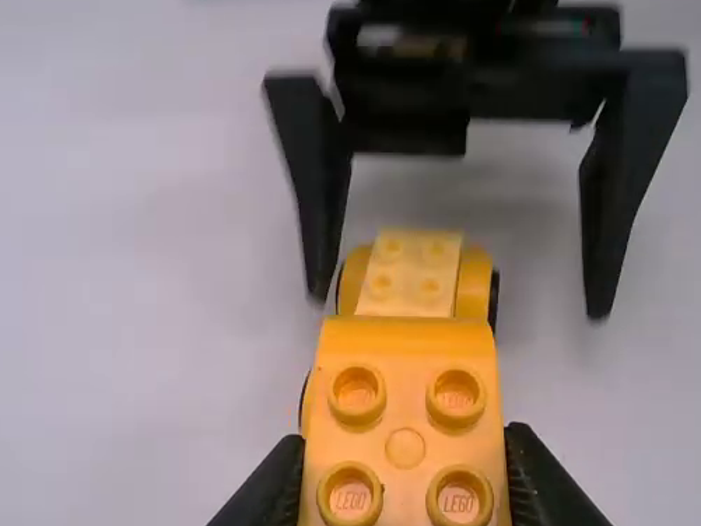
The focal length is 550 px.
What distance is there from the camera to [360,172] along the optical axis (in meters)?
0.286

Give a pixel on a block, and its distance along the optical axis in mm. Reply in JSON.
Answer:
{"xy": [407, 446], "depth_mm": 86}

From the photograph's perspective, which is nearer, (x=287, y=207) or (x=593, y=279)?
(x=593, y=279)

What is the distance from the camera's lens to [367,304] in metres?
0.181

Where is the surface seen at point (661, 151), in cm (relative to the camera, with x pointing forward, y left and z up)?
(16.2, -9.7, 3.5)

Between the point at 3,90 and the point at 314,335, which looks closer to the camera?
the point at 314,335

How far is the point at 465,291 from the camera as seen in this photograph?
0.619 ft

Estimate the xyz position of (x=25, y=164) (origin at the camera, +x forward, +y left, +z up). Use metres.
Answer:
(0.335, 0.191, 0.058)

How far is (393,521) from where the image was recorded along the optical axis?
8.0 cm

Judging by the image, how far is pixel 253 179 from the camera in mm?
295

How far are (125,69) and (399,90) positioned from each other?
0.266 meters

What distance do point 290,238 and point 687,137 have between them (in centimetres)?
20.7

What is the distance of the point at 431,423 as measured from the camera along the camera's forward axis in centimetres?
8.8

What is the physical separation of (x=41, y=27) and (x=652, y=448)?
0.510 metres

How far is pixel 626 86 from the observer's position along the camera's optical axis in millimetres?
165

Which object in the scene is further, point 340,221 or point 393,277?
point 340,221

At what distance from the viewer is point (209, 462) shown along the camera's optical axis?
20.1 cm

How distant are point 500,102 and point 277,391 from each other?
0.137 meters
